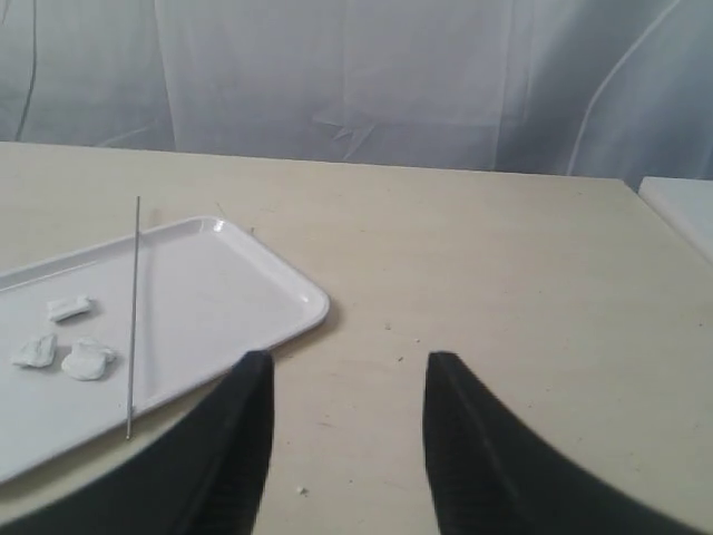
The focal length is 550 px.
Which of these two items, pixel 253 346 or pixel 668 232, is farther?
pixel 668 232

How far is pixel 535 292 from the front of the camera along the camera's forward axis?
46.5 centimetres

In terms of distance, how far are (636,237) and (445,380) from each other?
52.6 cm

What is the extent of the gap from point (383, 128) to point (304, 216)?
0.261 metres

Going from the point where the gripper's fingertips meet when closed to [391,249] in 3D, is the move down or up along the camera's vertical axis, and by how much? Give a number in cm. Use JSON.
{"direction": "up", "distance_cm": 2.8}

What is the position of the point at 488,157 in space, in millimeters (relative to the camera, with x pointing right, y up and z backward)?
(189, 123, -778)

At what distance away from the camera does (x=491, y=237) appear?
539 mm

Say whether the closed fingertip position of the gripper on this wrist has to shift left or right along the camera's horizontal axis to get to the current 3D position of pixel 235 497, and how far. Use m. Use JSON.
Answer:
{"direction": "left", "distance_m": 0.018}

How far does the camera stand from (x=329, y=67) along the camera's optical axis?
2.353 feet

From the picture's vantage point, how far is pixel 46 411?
1.084 ft

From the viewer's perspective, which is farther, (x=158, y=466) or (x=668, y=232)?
(x=668, y=232)

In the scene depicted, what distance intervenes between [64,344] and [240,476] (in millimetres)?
345

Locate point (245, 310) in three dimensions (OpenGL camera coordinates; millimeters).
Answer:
(-84, -50, -422)

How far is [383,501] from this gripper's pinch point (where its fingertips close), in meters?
0.203

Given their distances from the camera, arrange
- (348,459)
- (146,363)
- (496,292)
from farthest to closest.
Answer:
(496,292) > (146,363) > (348,459)

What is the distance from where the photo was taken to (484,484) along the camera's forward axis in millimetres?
77

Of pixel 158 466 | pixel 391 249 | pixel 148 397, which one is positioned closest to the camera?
pixel 158 466

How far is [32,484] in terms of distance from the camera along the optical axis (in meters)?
0.292

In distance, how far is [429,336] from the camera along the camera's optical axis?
40.9 cm

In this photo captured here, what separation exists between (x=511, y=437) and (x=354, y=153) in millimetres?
719

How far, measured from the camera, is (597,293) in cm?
46.8

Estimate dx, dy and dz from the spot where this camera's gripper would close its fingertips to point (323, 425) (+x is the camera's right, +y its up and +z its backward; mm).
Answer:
(-18, -78, -214)

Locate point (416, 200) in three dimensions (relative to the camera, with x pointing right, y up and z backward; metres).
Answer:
(0.067, 0.049, -0.600)

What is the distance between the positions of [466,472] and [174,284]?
0.392 metres

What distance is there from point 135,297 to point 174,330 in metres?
0.053

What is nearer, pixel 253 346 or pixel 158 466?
pixel 158 466

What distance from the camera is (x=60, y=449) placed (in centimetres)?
30.0
